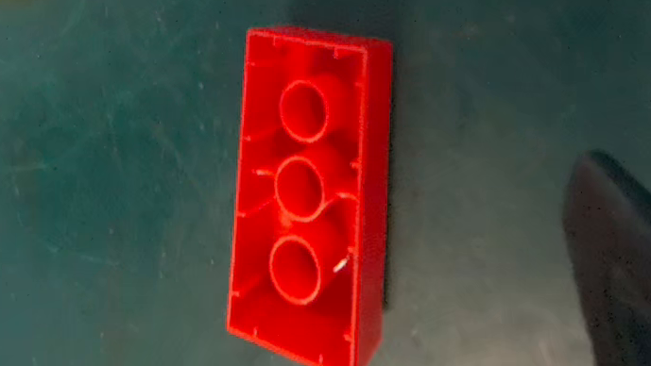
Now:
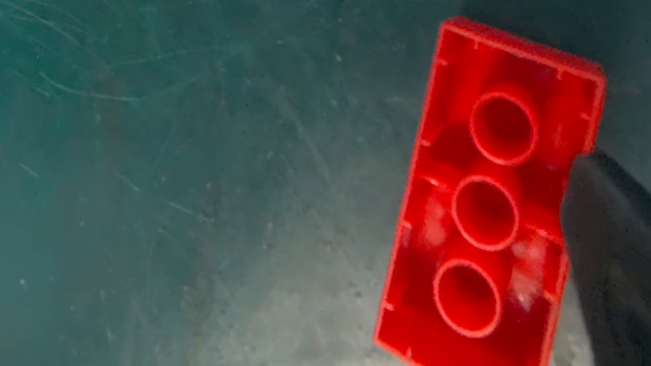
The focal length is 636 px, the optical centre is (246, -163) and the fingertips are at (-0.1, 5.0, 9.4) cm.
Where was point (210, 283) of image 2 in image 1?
[121, 323]
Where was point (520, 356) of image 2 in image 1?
[339, 312]
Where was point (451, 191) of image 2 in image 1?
[272, 176]
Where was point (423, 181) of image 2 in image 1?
[251, 174]
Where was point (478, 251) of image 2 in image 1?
[299, 224]
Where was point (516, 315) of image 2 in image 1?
[333, 275]
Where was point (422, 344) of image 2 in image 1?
[264, 321]
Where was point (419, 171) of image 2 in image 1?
[246, 165]
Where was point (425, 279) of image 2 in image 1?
[262, 261]
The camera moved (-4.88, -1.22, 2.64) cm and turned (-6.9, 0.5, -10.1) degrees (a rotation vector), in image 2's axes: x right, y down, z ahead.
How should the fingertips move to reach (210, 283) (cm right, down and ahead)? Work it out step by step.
Match in image 1: (121, 323)
Lens distortion: small
Corrected for the turn = (121, 323) rotated by (6.9, -0.5, 10.1) degrees = (54, 186)
Shift in x = 54 − 210 = -156 px
Pixels from centre = 54 − 246 = -192 px
Depth = (focal length × move right − pixels from centre × move ahead) ÷ shift = (636 × (-4.88) − (-192) × 2.64) ÷ (-156) = (-3103.68 − (-506.88)) ÷ (-156) = -2596.8 ÷ (-156) = 16.6 cm
Right of the camera ≈ -0.9 cm
Down from the camera ≈ 10.9 cm
From the fingertips = (right, down, depth) − fingertips = (-0.9, 10.9, 16.6) − (-0.1, 5.0, 9.4) = (-0.8, 5.9, 7.2) cm
Would closing now pinch that exact spot? no
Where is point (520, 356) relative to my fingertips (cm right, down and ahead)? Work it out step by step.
Match in image 1: (339, 312)
Lens distortion: small
Corrected for the turn = (339, 312) rotated by (6.9, -0.5, 10.1) degrees = (255, 210)
Shift in x = 255 − 520 = -265 px
Pixels from centre = 255 − 246 = 9 px
Depth = (focal length × move right − pixels from centre × move ahead) ÷ shift = (636 × (-4.88) − 9 × 2.64) ÷ (-265) = (-3103.68 − 23.76) ÷ (-265) = -3127.44 ÷ (-265) = 11.8 cm
Right of the camera ≈ 5.1 cm
Down from the camera ≈ 9.0 cm
From the fingertips = (right, down, depth) − fingertips = (5.1, 9.0, 11.8) − (-0.1, 5.0, 9.4) = (5.2, 4.0, 2.4) cm
Would closing now pinch that exact spot? no
